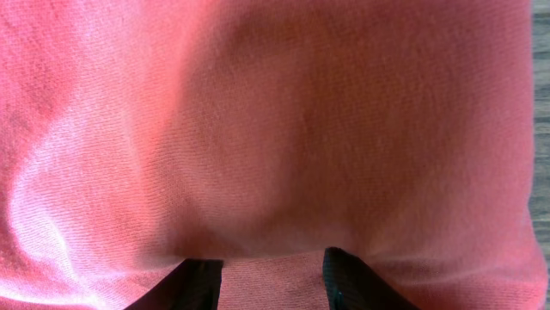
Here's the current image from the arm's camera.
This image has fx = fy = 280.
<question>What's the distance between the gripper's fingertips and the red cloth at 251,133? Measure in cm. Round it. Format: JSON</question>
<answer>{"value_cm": 4}</answer>
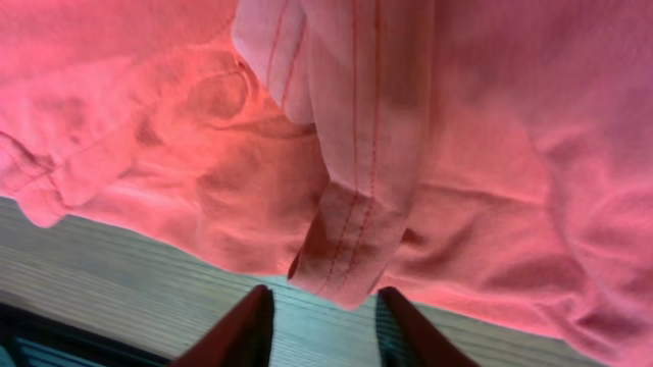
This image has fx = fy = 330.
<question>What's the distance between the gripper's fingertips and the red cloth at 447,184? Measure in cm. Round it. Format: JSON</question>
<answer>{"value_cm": 7}</answer>
